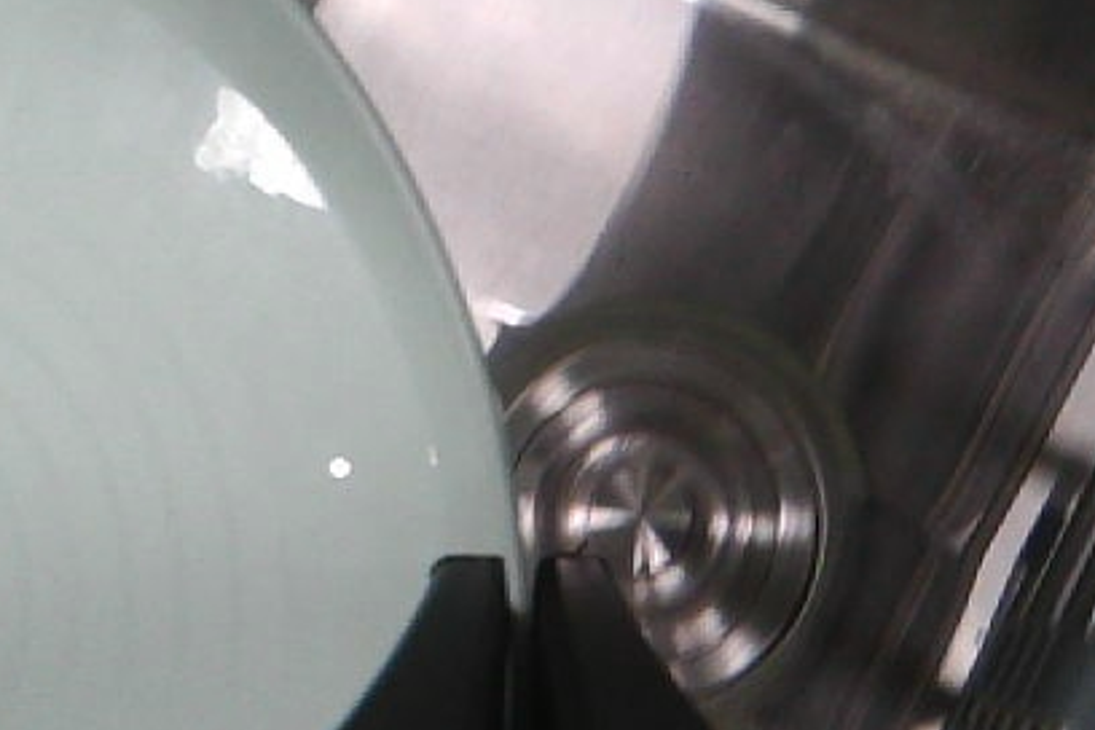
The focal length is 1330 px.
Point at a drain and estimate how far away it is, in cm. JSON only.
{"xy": [683, 457], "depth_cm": 40.4}
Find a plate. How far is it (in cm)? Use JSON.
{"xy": [81, 420], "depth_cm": 14.8}
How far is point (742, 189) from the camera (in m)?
0.418
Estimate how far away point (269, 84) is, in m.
0.145
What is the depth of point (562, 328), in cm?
41.8
